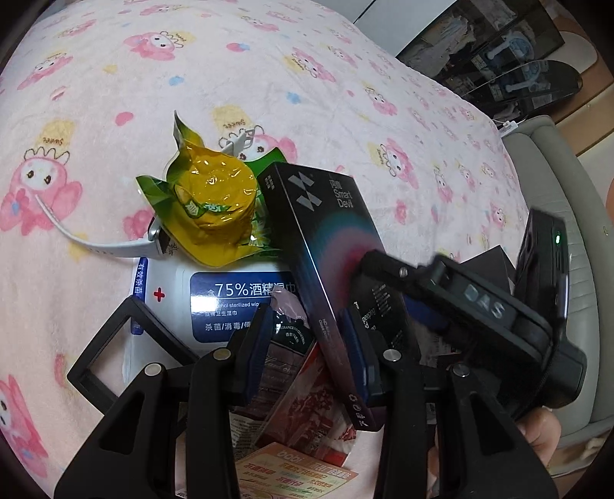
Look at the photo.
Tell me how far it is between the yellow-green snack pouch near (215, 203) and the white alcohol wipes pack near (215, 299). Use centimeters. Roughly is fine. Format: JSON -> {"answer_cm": 6}
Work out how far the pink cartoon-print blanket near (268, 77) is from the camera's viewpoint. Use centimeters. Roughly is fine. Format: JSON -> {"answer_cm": 22}
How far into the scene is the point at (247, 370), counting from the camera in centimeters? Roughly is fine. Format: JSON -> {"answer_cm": 7}
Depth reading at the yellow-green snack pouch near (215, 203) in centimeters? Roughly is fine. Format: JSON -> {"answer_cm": 11}
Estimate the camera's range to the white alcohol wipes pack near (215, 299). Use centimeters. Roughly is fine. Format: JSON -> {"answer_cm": 13}
